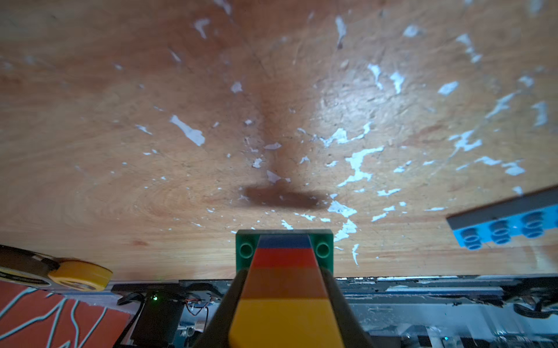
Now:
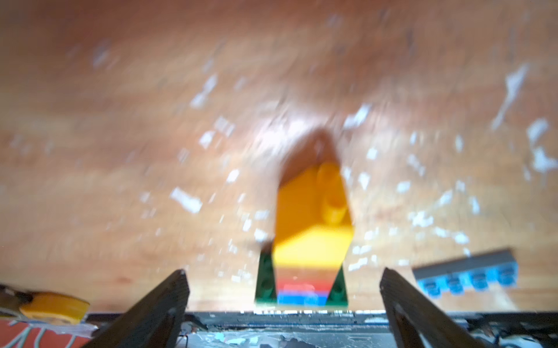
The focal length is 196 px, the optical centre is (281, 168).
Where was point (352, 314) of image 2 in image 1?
[374, 281]
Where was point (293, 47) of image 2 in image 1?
out of view
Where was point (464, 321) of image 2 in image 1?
[498, 288]
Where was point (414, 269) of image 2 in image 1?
[449, 217]
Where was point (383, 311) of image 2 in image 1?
[407, 277]
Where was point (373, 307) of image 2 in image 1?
[397, 272]
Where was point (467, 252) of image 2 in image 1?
[519, 191]
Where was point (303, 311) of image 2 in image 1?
hidden
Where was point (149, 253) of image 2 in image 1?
[159, 207]
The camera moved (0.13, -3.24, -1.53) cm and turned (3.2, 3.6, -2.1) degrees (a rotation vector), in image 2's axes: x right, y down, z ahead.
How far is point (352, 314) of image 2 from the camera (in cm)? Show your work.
Match in image 1: (374, 281)
Lens distortion: small, but non-square pixels can throw off triangulation
Estimated depth ≈ 27.8 cm
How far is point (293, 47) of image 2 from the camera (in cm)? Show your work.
Match in image 1: out of view, so can't triangulate
Estimated depth ≈ 6.3 cm
